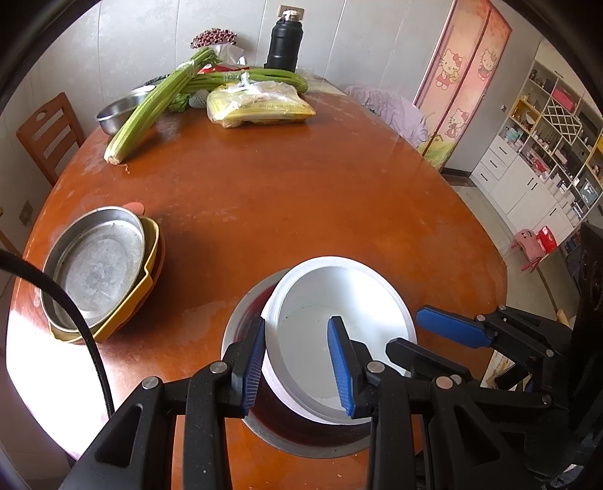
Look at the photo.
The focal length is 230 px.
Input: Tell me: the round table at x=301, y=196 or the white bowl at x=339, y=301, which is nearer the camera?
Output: white bowl
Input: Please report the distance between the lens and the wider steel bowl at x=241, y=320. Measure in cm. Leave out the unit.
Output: 15.0
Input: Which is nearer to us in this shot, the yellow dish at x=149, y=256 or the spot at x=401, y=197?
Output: yellow dish at x=149, y=256
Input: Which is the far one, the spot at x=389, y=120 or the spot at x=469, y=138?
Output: spot at x=469, y=138
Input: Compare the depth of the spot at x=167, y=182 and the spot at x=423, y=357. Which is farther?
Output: spot at x=167, y=182
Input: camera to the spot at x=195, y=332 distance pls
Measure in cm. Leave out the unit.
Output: 17.9
